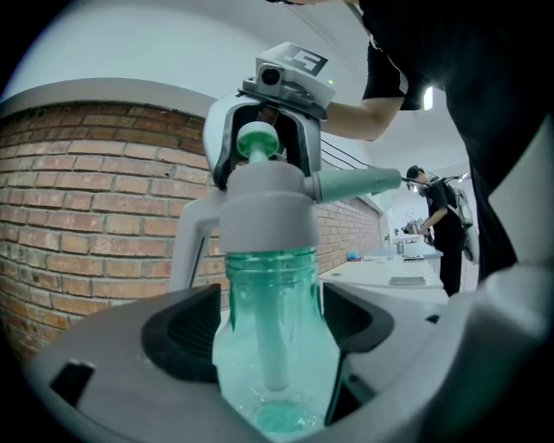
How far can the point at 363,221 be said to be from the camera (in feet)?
4.955

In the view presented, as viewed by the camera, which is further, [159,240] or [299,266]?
[159,240]

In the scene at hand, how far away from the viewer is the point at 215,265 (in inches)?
15.13

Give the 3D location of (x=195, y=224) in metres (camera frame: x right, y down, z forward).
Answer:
(-0.062, 0.003, 0.092)

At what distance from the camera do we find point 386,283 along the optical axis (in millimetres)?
433

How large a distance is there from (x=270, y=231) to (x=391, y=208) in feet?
11.843

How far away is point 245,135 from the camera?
8.6cm

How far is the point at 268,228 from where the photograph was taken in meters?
0.064

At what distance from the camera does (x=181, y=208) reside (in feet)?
1.130

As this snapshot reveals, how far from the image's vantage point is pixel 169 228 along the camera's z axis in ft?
1.033

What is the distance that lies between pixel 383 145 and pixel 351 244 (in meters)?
2.571

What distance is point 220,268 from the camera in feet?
1.280

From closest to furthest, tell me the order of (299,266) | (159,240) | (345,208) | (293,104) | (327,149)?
1. (299,266)
2. (293,104)
3. (159,240)
4. (327,149)
5. (345,208)

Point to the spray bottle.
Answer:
[276, 346]

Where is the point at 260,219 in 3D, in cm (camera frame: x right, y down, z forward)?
(-0.7, -0.1, 6.4)

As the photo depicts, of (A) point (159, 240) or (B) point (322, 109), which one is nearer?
(B) point (322, 109)

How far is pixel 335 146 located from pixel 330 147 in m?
0.140

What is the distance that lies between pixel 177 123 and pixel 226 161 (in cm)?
52.6
